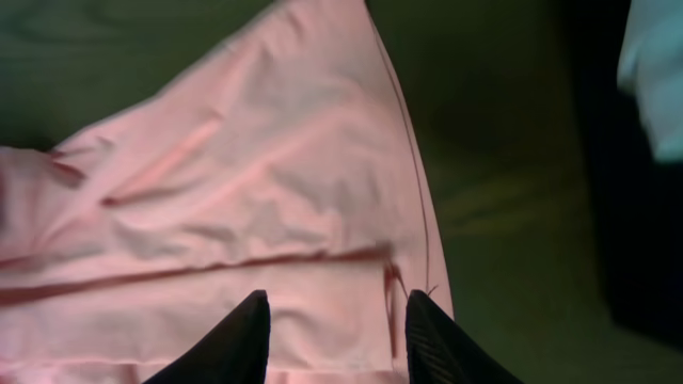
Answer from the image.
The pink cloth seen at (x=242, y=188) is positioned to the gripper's left.
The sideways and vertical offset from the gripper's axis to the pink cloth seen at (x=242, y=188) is 0.08 m left and 0.05 m down.
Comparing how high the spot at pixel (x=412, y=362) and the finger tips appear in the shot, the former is lower.
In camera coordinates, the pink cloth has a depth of 0.29 m.
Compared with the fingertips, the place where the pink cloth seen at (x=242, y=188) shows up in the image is higher.
